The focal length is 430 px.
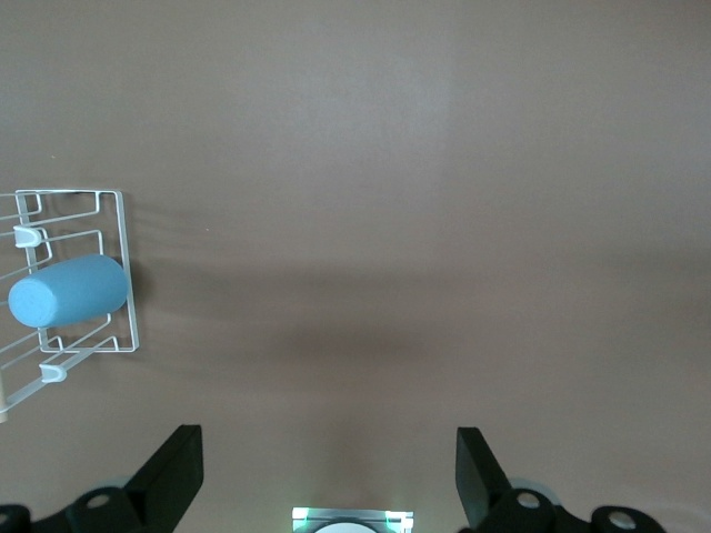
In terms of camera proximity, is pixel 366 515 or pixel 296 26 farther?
pixel 366 515

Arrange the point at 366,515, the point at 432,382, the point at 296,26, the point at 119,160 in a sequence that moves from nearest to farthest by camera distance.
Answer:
1. the point at 296,26
2. the point at 119,160
3. the point at 432,382
4. the point at 366,515

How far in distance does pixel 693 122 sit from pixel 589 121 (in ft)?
0.456

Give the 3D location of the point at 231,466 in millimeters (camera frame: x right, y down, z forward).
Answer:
(-201, 310, 677)

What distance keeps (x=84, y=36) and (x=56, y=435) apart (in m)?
0.577

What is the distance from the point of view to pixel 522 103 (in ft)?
1.830

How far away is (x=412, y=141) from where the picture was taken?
0.567 metres

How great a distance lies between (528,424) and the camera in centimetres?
66.7

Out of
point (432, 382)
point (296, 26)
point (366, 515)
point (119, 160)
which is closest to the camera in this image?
point (296, 26)

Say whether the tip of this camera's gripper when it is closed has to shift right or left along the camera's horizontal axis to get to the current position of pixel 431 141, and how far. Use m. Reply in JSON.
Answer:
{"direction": "right", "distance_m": 0.106}

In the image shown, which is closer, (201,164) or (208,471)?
(201,164)

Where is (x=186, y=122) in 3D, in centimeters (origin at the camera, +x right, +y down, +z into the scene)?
(-22.5, -19.4, 55.8)

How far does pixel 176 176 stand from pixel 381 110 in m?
0.286

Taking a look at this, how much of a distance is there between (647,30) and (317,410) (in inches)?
26.76

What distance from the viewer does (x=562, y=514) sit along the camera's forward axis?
0.341ft

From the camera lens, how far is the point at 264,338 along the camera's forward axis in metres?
0.628

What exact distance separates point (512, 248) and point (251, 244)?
1.194 ft

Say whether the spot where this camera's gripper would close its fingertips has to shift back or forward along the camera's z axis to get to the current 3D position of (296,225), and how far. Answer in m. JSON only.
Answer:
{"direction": "forward", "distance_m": 0.426}

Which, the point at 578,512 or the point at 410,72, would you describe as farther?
the point at 578,512

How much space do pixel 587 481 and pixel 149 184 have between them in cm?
80.5

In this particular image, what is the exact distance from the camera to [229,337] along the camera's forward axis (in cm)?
62.6

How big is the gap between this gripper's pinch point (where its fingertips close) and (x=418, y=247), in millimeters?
456

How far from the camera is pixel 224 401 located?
650mm

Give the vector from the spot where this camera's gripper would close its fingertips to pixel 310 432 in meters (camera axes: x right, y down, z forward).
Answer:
(-0.065, 0.187, 0.501)

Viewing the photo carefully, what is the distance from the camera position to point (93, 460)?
67.1cm

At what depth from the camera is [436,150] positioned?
0.570 metres

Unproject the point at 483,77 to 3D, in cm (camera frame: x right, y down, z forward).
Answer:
(16.0, -24.9, 54.9)
